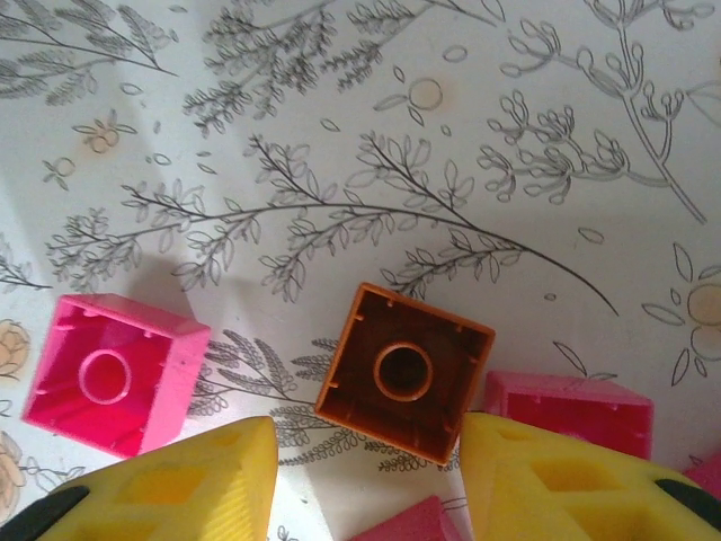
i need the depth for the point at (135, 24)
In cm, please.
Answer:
13.0
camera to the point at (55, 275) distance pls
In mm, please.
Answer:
129
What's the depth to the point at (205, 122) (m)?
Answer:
0.127
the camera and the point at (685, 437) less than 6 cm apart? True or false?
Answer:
False
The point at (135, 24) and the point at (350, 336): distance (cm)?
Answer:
11.2
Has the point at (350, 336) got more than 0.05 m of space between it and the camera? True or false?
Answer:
True
